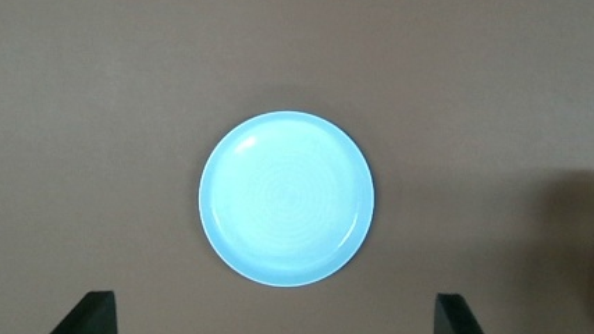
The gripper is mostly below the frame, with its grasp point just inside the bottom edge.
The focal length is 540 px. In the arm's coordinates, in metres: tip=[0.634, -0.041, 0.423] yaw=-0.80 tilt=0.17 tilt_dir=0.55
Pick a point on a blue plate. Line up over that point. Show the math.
Blue plate: at (287, 199)
Spot straight below the gripper: (286, 208)
Gap right in the image ≈ 0.001 m
Gap up in the image ≈ 0.009 m
Image right, in the arm's axes = (cos(yaw), sin(yaw)) = (cos(-0.80), sin(-0.80)) = (0.697, -0.717)
Image up, in the arm's axes = (-sin(yaw), cos(yaw)) = (0.717, 0.697)
Move = gap right × image right + gap up × image up = 0.001 × (0.697, -0.717) + 0.009 × (0.717, 0.697) = (0.007, 0.006) m
Target = tip + move = (0.634, -0.041) + (0.007, 0.006) = (0.641, -0.035) m
Length of the move = √(0.007² + 0.006²) = 0.009 m
Already lined up (within 0.02 m)? 0.009 < 0.02, so yes
